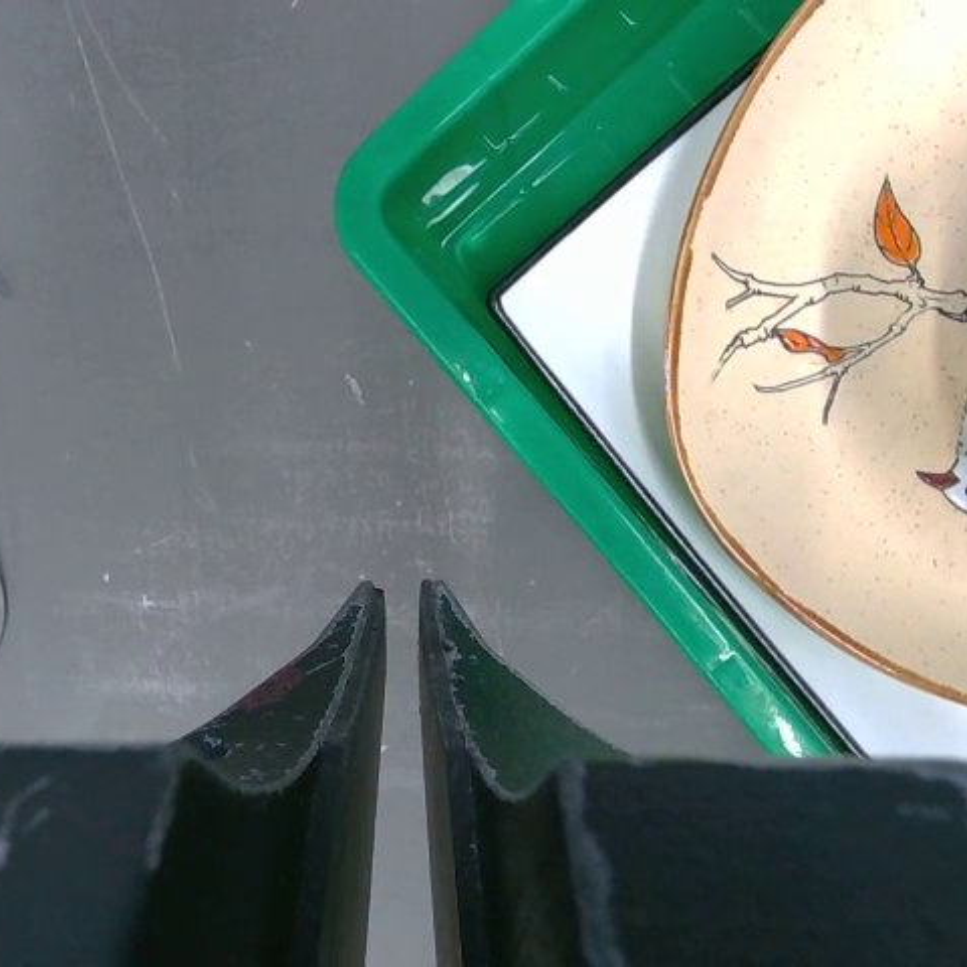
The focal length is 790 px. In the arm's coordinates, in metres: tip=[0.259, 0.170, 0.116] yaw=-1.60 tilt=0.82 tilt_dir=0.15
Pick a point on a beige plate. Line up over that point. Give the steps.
Beige plate: pixel (889, 160)
Spot straight below the gripper: (468, 530)
Offset right in the picture ≈ 0.108 m
Offset up in the picture ≈ 0.099 m
Picture right, in the arm's axes = (cos(yaw), sin(yaw)) = (cos(-1.60), sin(-1.60)) = (-0.029, -1.000)
Picture up, in the arm's axes = (-sin(yaw), cos(yaw)) = (1.000, -0.029)
Move = offset right × picture right + offset up × picture up = 0.108 × (-0.029, -1.000) + 0.099 × (1.000, -0.029) = (0.096, -0.111) m
Target = tip + move = (0.259, 0.170) + (0.096, -0.111) = (0.355, 0.059) m
Length of the move = √(0.096² + (-0.111)²) = 0.147 m
Lined up to begin with (within 0.02 m)? 0.147 ≥ 0.02, so no
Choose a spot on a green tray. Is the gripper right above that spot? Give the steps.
Green tray: pixel (571, 89)
Spot straight below the gripper: (468, 530)
Offset right in the picture ≈ 0.029 m
Offset up in the picture ≈ 0.125 m
Picture right, in the arm's axes = (cos(yaw), sin(yaw)) = (cos(-1.60), sin(-1.60)) = (-0.029, -1.000)
Picture up, in the arm's axes = (-sin(yaw), cos(yaw)) = (1.000, -0.029)
Move = offset right × picture right + offset up × picture up = 0.029 × (-0.029, -1.000) + 0.125 × (1.000, -0.029) = (0.124, -0.033) m
Target = tip + move = (0.259, 0.170) + (0.124, -0.033) = (0.383, 0.137) m
Length of the move = √(0.124² + (-0.033)²) = 0.128 m
Lined up (within 0.02 m)? 0.128 ≥ 0.02, so no
